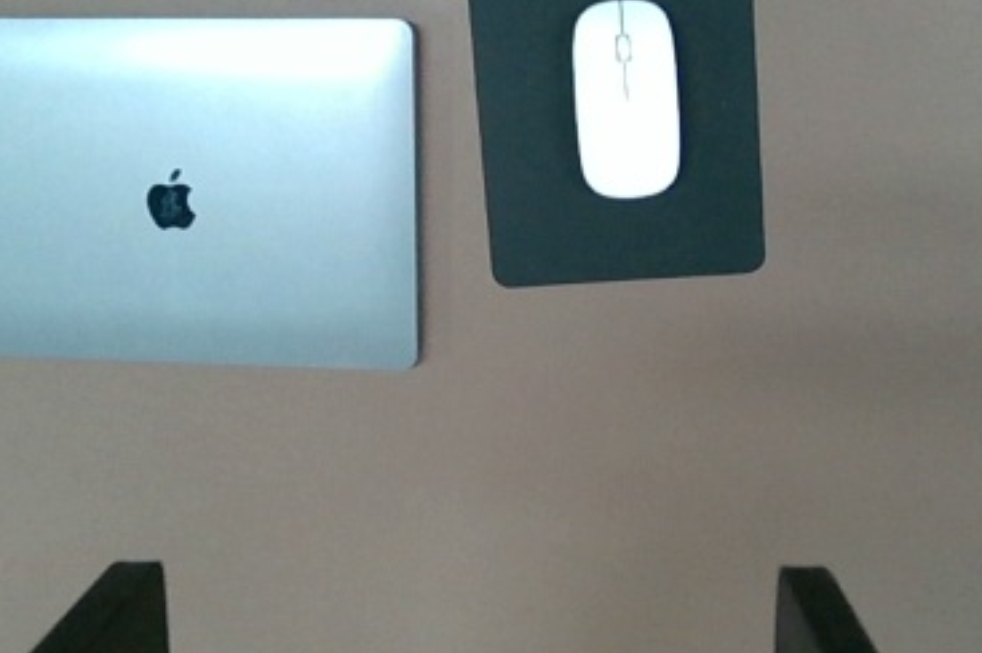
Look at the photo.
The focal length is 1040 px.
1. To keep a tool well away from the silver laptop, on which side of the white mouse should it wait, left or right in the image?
Right.
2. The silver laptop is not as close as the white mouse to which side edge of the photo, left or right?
Right.
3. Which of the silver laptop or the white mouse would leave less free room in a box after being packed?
The silver laptop.
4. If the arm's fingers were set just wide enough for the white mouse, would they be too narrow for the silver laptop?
Yes.
